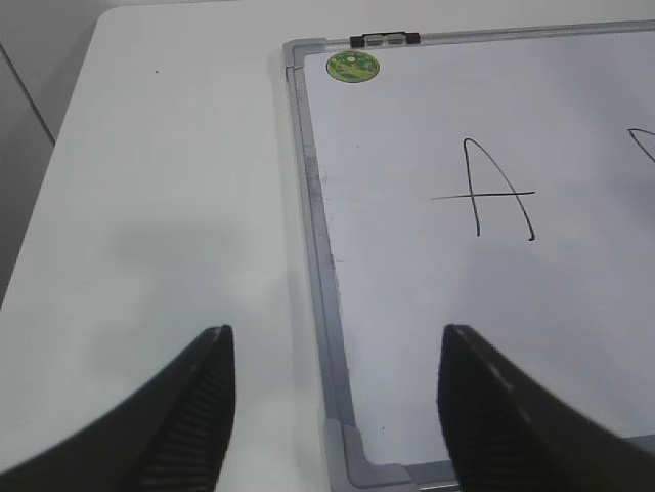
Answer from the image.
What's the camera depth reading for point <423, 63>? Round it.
53 cm.
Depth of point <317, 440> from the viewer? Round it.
29 cm.
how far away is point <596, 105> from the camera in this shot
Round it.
49 cm.
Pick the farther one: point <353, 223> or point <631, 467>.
Point <353, 223>.
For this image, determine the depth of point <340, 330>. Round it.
33 cm.
